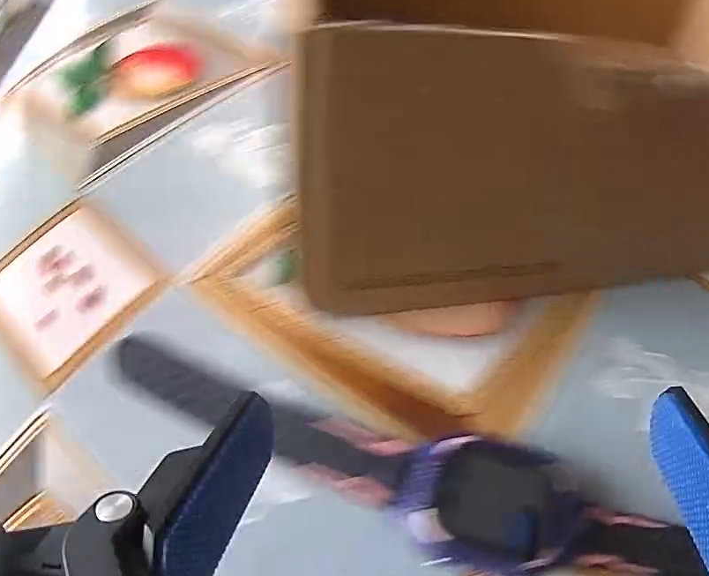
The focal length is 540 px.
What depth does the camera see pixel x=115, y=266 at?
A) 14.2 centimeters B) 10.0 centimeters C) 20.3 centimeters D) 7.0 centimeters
C
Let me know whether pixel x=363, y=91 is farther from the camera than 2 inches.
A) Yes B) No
A
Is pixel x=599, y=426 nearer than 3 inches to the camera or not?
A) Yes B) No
B
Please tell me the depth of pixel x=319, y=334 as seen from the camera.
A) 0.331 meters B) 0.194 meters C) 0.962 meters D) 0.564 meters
B
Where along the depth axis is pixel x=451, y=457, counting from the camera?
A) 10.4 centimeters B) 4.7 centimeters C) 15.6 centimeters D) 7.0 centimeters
C
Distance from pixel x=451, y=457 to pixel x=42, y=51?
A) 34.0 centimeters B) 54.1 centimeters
A
